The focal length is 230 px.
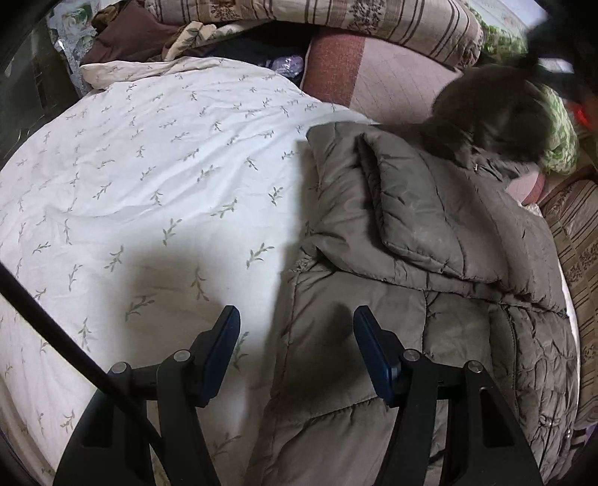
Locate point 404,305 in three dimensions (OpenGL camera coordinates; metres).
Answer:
(0.076, -0.039, -0.148)

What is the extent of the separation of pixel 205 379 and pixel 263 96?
15.72 inches

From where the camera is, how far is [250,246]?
0.590ft

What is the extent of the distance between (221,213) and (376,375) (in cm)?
16.7

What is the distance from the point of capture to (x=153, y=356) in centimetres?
11.8

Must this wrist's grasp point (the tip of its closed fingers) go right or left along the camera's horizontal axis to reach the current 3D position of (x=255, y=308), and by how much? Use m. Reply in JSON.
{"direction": "left", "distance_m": 0.029}

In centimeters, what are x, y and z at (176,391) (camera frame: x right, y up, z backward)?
(-3.6, -4.2, -5.3)

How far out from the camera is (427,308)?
5.96 inches

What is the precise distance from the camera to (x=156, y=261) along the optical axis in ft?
0.501

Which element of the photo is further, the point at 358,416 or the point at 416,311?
the point at 416,311

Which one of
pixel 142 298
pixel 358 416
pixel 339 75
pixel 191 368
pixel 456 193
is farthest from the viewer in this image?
pixel 339 75

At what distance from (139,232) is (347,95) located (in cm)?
44.0

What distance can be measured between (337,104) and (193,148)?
0.293 meters

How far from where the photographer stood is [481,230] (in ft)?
0.491

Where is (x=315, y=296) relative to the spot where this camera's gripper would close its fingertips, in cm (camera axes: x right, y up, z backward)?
(1.1, 0.7, -0.8)

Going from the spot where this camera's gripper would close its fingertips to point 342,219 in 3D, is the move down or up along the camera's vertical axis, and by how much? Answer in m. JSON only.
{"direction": "up", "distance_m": 0.055}

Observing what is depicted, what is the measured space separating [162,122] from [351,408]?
37.5cm

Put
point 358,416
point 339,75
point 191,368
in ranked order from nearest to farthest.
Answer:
point 191,368
point 358,416
point 339,75

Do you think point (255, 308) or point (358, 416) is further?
point (255, 308)

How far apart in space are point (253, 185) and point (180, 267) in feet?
0.351

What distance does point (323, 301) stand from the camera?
138 millimetres

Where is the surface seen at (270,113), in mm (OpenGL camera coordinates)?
(-39, 202, -296)

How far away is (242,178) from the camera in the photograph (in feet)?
0.711

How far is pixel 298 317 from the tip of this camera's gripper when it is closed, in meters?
0.006

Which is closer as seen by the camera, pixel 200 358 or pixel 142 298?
pixel 200 358

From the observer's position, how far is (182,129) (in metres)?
0.245

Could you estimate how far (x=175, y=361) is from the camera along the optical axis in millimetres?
66
